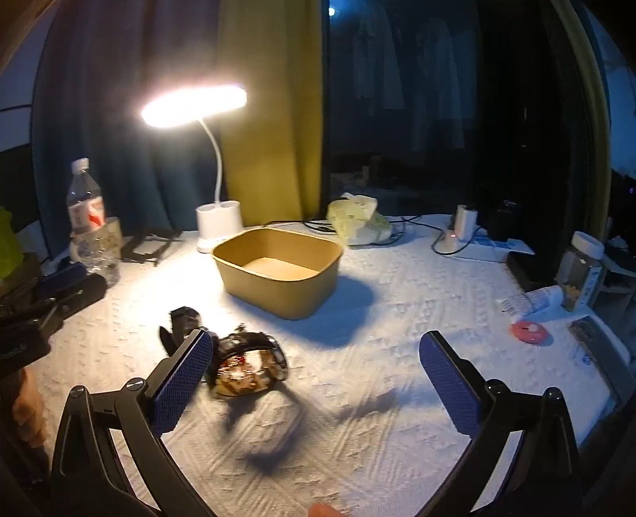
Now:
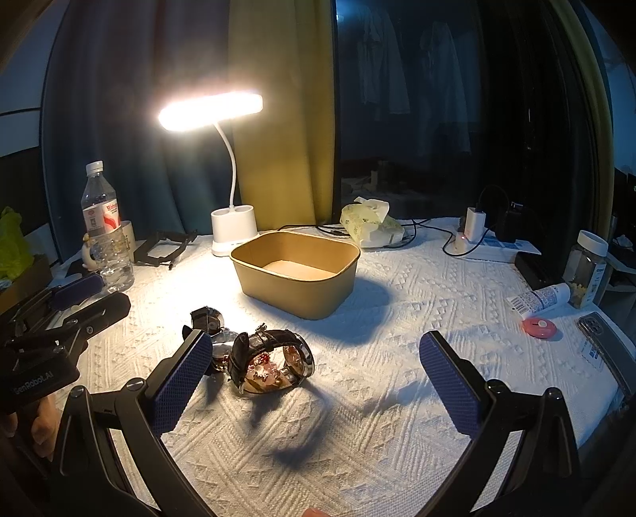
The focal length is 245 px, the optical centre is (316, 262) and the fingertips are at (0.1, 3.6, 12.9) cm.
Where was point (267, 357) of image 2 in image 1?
[243, 359]
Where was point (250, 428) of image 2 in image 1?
[225, 431]
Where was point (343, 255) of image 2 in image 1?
[325, 254]
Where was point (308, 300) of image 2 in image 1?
[288, 299]
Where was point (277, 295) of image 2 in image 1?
[258, 294]
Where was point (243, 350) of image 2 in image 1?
[217, 354]
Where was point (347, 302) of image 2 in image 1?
[329, 301]
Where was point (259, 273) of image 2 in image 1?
[239, 271]
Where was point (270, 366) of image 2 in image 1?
[246, 368]
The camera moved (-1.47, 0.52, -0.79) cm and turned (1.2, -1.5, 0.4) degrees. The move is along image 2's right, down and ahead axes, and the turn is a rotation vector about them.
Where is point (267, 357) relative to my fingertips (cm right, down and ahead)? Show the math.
Match in image 1: (243, 359)
Lens distortion: too large to triangulate
Estimated depth ≈ 21.0 cm
Right of the camera ≈ -4.6 cm
Down from the camera ≈ 8.7 cm
Offset = (right, down, depth) - fingertips = (-4.6, 8.7, 21.0) - (0.1, 3.6, 12.9) = (-4.7, 5.1, 8.1) cm
Between the fingers? no
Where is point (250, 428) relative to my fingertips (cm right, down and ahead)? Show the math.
Match in image 1: (225, 431)
Lens distortion: too large to triangulate
Estimated depth ≈ 15.5 cm
Right of the camera ≈ -5.2 cm
Down from the camera ≈ 13.0 cm
Offset = (right, down, depth) - fingertips = (-5.2, 13.0, 15.5) - (0.1, 3.6, 12.9) = (-5.3, 9.4, 2.6) cm
Between the fingers? no
